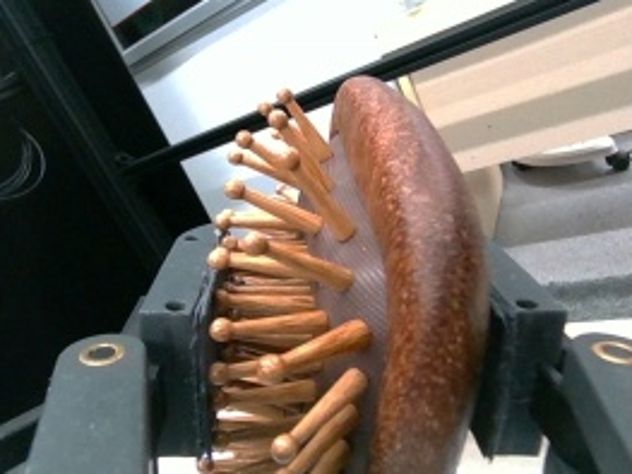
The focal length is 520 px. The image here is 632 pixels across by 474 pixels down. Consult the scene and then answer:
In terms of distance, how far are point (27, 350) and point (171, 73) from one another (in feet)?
2.709

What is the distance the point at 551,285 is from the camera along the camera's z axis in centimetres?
134.9

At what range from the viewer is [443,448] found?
7.0cm

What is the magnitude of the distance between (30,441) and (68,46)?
4.678 feet

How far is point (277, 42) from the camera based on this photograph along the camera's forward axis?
1283 mm

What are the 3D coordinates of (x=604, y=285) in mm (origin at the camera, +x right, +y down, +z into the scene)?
(678, 113, 1271)

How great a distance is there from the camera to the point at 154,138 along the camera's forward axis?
4.383ft

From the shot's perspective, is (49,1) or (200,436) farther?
(49,1)

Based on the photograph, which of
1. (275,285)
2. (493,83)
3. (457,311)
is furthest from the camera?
(493,83)

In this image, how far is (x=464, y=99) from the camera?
1.248m

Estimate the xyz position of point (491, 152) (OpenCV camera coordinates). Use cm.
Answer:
(42.7, -20.6, 130.4)

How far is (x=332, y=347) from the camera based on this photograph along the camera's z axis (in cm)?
8.1

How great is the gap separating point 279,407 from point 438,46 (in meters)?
0.899

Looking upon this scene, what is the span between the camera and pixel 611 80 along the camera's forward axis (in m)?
1.127

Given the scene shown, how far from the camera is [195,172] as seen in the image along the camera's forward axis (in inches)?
61.38

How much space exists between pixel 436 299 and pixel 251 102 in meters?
1.393

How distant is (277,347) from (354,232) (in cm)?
2.4

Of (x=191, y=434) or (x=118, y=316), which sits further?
(x=118, y=316)

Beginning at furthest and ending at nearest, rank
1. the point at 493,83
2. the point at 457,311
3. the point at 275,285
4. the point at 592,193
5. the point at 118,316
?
the point at 592,193
the point at 118,316
the point at 493,83
the point at 275,285
the point at 457,311

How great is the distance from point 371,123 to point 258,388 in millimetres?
49

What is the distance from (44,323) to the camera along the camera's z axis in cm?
129.6

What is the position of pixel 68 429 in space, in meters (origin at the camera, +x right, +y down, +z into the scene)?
(-0.029, 0.022, 0.059)

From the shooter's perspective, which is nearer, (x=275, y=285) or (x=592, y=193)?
(x=275, y=285)
